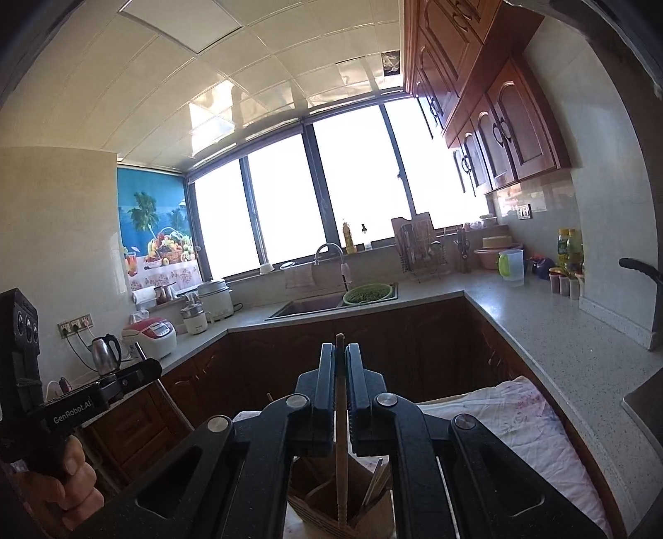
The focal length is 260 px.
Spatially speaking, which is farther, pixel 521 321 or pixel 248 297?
pixel 248 297

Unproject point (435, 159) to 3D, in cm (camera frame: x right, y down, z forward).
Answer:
(77.1, -98.5, 172.5)

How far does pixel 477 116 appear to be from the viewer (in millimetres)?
898

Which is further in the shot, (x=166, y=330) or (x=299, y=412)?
(x=166, y=330)

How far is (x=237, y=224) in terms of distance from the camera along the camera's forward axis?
2189 millimetres

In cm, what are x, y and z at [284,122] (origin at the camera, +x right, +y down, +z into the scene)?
(-45.8, -140.9, 187.3)

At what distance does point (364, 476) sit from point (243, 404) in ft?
5.053

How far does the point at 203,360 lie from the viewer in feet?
4.159

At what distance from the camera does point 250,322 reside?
1560mm

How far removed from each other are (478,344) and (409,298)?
1.424 ft

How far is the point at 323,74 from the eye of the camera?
1283 millimetres

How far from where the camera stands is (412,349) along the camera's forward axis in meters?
1.282

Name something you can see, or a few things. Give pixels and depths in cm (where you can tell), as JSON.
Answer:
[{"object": "kettle", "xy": [105, 354]}, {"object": "wooden chopstick", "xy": [341, 456], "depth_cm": 9.9}]

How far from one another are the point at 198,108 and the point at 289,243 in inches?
52.86

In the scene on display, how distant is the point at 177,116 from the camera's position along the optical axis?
47.36 inches

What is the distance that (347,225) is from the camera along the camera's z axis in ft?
5.887

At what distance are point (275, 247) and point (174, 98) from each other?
4.909 feet
